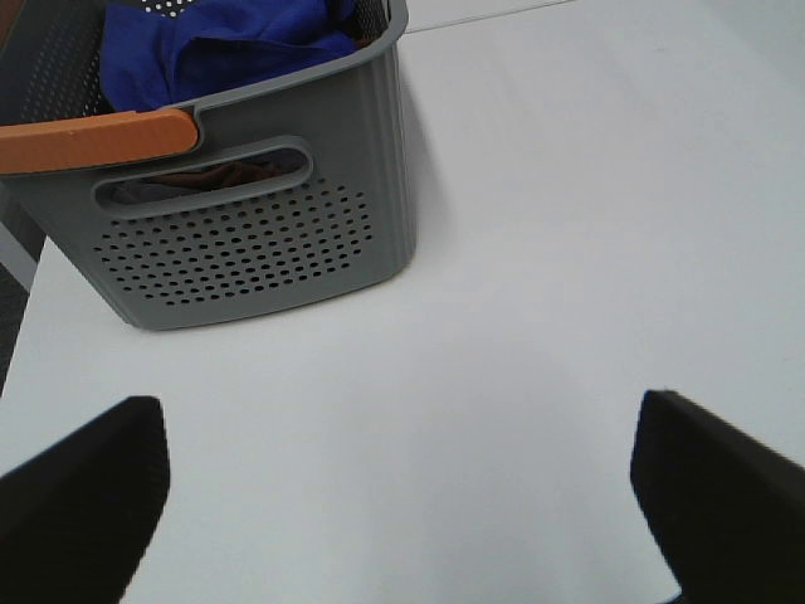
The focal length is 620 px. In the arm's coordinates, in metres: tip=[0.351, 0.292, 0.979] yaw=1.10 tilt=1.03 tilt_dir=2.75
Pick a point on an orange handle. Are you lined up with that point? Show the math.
Orange handle: at (130, 135)
Going straight down, the gripper lands: below the picture
Offset right in the picture ~ -0.139 m
Offset up in the picture ~ 0.192 m
Picture right, in the arm's axes = (cos(yaw), sin(yaw)) = (cos(1.10), sin(1.10)) = (0.454, 0.891)
Picture up, in the arm's axes = (-sin(yaw), cos(yaw)) = (-0.891, 0.454)
Move = offset right * picture right + offset up * picture up = -0.139 * (0.454, 0.891) + 0.192 * (-0.891, 0.454) = (-0.234, -0.037) m
New position = tip + move = (0.351, 0.292) + (-0.234, -0.037) = (0.117, 0.255) m
Length of the move = sqrt((-0.234)**2 + (-0.037)**2) = 0.237 m
Lined up (within 0.02 m)? 0.237 >= 0.02, so no
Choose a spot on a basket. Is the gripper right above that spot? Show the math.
Basket: at (322, 229)
Going straight down, the gripper lands: below the picture
Offset right in the picture ~ -0.068 m
Offset up in the picture ~ 0.219 m
Picture right, in the arm's axes = (cos(yaw), sin(yaw)) = (cos(1.10), sin(1.10)) = (0.454, 0.891)
Picture up, in the arm's axes = (-sin(yaw), cos(yaw)) = (-0.891, 0.454)
Move = offset right * picture right + offset up * picture up = -0.068 * (0.454, 0.891) + 0.219 * (-0.891, 0.454) = (-0.226, 0.039) m
New position = tip + move = (0.351, 0.292) + (-0.226, 0.039) = (0.125, 0.331) m
Length of the move = sqrt((-0.226)**2 + 0.039**2) = 0.229 m
Lined up (within 0.02 m)? 0.229 >= 0.02, so no
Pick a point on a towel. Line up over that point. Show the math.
Towel: at (224, 44)
Going straight down, the gripper lands: below the picture
Offset right in the picture ~ -0.152 m
Offset up in the picture ~ 0.392 m
Picture right, in the arm's axes = (cos(yaw), sin(yaw)) = (cos(1.10), sin(1.10)) = (0.454, 0.891)
Picture up, in the arm's axes = (-sin(yaw), cos(yaw)) = (-0.891, 0.454)
Move = offset right * picture right + offset up * picture up = -0.152 * (0.454, 0.891) + 0.392 * (-0.891, 0.454) = (-0.418, 0.043) m
New position = tip + move = (0.351, 0.292) + (-0.418, 0.043) = (-0.067, 0.335) m
Length of the move = sqrt((-0.418)**2 + 0.043**2) = 0.420 m
Lined up to begin with (within 0.02 m)? 0.420 >= 0.02, so no
